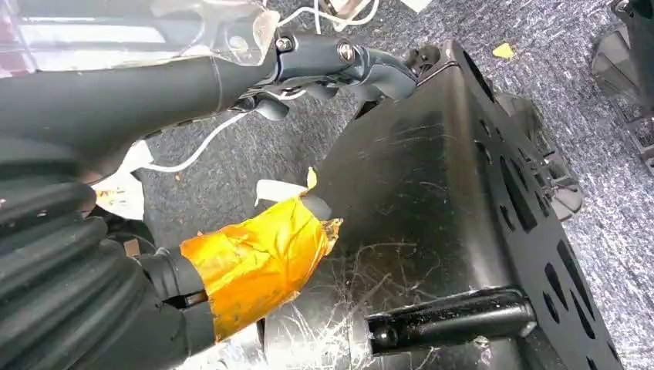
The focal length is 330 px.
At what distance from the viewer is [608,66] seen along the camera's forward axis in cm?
49.4

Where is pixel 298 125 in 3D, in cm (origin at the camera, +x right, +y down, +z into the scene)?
(-7.9, -14.4, 77.6)

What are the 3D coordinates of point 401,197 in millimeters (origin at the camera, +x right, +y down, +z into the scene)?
(21, 3, 101)

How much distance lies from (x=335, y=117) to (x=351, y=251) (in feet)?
2.070

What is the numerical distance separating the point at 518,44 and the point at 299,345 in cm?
63.8

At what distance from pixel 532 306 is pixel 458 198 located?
0.098 feet

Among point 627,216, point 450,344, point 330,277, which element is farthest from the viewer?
point 627,216

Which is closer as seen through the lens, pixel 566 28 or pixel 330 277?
pixel 330 277

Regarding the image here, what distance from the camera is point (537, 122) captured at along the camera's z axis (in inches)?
21.57

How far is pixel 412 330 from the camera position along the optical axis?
8.5 cm

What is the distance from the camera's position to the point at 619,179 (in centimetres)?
51.0

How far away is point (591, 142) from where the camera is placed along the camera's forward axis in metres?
0.523

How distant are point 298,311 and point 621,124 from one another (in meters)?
0.611

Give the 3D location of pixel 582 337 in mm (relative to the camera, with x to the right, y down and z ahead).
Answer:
(72, 44, 94)

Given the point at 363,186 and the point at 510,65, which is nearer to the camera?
the point at 363,186

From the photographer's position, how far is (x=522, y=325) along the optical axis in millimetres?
70

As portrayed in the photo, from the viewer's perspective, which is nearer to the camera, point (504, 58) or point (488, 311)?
point (488, 311)

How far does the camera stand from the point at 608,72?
1.625ft

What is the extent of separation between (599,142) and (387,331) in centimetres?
60.3

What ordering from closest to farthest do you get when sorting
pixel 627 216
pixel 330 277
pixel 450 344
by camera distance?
pixel 450 344, pixel 330 277, pixel 627 216

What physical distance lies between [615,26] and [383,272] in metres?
0.616

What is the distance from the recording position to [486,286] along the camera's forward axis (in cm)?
7.2

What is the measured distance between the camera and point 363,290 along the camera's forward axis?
0.093 meters
